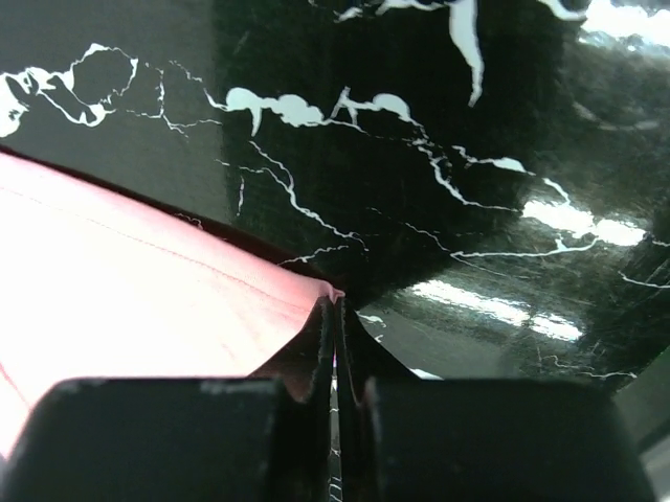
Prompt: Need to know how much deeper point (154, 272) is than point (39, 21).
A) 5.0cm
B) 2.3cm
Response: A)

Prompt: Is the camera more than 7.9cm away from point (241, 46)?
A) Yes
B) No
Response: A)

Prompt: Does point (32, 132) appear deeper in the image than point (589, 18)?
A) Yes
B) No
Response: A)

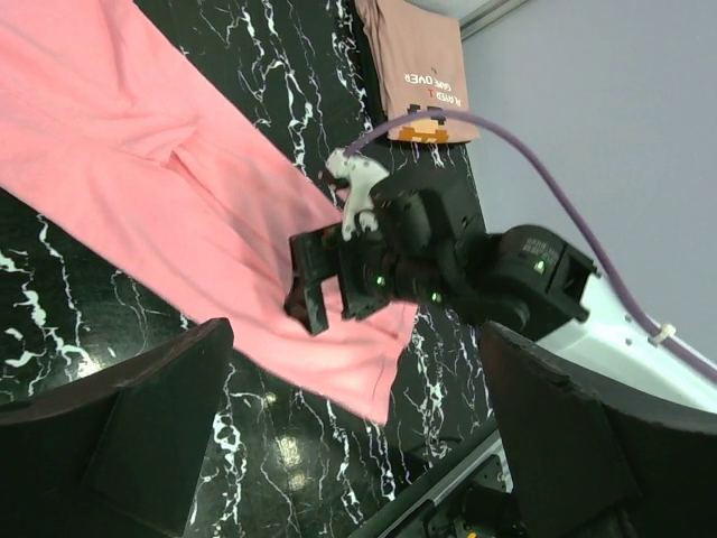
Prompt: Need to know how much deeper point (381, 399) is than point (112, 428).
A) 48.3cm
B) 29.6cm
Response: A)

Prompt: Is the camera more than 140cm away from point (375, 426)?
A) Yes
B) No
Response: B)

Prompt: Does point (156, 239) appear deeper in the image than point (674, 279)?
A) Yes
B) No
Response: B)

